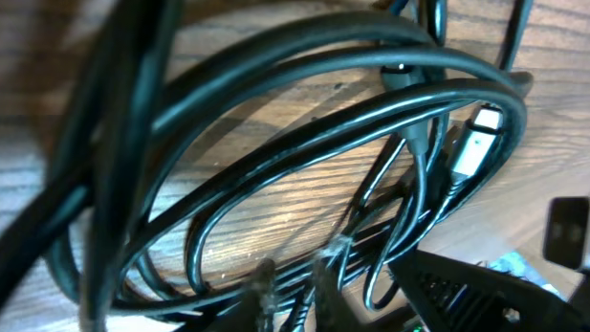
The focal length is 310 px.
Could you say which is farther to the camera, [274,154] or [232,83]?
[274,154]

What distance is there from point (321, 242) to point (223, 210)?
76 millimetres

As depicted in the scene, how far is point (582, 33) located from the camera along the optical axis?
131mm

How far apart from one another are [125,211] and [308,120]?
0.051 metres

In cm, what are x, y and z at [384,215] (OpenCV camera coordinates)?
(4.7, 2.6, 16.2)

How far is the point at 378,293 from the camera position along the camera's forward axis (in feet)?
1.013

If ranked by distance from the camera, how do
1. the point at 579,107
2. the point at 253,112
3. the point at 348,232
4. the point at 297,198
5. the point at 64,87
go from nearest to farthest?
1. the point at 64,87
2. the point at 253,112
3. the point at 297,198
4. the point at 348,232
5. the point at 579,107

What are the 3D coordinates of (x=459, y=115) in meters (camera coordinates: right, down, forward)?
(0.068, -0.021, 0.127)

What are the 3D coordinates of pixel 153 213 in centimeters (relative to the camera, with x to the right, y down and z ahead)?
(-3.8, 1.3, 8.4)

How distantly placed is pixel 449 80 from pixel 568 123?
0.650ft

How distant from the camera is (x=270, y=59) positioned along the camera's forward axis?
6.2 centimetres

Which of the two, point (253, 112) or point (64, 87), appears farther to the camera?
point (253, 112)

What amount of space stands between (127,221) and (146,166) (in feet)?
0.045

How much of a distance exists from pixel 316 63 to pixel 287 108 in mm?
17

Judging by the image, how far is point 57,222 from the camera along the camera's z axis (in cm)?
6.4

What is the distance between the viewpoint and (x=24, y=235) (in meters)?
0.064

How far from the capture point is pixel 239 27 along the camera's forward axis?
0.198 feet

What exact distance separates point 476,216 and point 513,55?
21.5 centimetres

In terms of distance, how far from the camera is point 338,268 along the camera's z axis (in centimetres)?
15.9

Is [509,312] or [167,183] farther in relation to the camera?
[509,312]

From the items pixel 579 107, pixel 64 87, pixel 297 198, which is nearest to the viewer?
pixel 64 87

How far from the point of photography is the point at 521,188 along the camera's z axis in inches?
11.52

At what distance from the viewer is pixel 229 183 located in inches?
3.28
